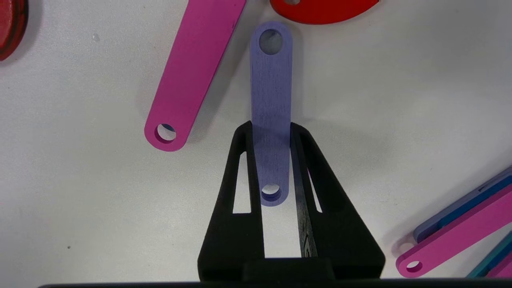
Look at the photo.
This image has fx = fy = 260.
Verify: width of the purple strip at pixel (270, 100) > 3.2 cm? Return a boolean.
false
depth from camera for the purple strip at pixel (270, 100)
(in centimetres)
11.1 cm
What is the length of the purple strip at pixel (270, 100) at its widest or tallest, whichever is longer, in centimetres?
8.5 cm
